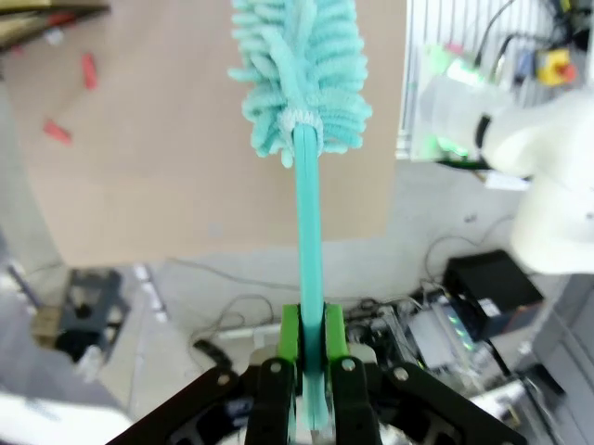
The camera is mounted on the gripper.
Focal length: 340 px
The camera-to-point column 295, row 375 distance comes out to 10.3 cm.
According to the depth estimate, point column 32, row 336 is 152.4 cm from the camera.
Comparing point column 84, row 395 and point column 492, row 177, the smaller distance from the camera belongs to point column 492, row 177.
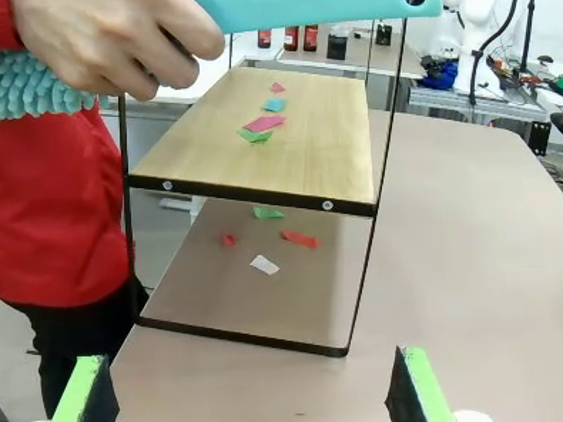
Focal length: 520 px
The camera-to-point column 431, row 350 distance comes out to 48.3 cm.
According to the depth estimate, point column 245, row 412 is 40.1 cm from the camera.
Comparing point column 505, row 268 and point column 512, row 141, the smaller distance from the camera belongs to point column 505, row 268.
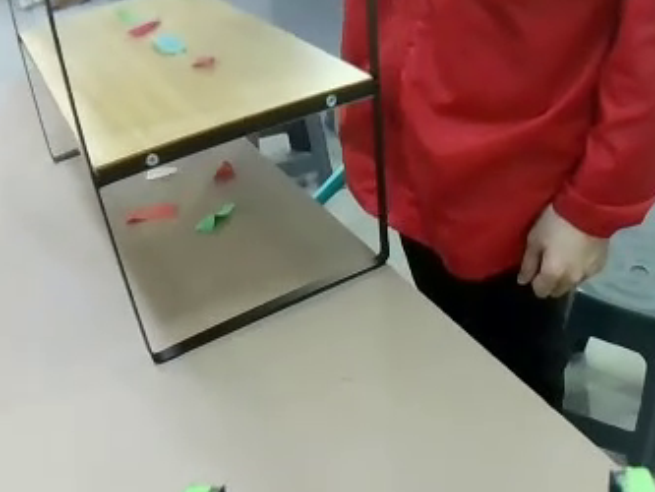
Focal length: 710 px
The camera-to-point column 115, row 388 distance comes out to 49.4 cm.
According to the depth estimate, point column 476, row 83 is 65.4 cm from the camera.
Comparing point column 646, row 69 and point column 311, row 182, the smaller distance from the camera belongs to point column 646, row 69.
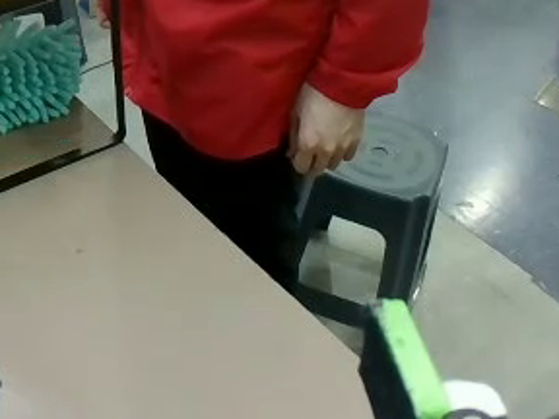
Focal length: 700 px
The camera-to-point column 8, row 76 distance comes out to 56.3 cm.
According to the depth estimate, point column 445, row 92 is 227.4 cm from the camera.
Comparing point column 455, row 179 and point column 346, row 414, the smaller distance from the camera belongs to point column 346, row 414.
